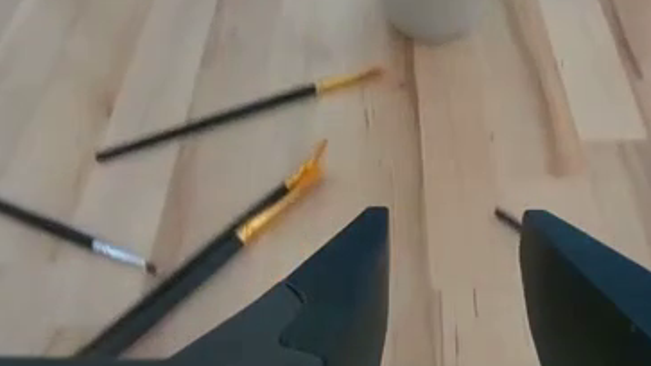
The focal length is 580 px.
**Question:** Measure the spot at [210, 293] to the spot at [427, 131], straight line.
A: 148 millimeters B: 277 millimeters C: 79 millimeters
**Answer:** A

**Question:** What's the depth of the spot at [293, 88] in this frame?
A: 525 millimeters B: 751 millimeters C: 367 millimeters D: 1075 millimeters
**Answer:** C

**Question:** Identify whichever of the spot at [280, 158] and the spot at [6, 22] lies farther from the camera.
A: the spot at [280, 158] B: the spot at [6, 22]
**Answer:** B

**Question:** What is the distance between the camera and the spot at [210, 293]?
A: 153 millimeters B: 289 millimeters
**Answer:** B

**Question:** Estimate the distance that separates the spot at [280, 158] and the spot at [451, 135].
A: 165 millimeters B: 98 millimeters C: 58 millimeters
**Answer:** B

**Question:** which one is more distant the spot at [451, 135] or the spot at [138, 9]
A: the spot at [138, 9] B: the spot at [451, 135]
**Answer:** A

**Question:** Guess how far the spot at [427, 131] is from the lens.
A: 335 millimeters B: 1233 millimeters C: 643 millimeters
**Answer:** A

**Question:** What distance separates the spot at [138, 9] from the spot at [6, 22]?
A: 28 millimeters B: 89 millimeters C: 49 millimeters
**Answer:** B

